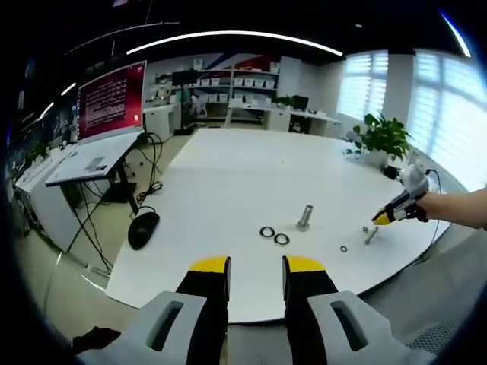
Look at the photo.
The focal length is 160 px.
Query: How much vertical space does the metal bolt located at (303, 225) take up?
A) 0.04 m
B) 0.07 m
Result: B
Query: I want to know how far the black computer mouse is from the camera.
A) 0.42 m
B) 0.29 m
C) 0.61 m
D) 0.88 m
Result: B
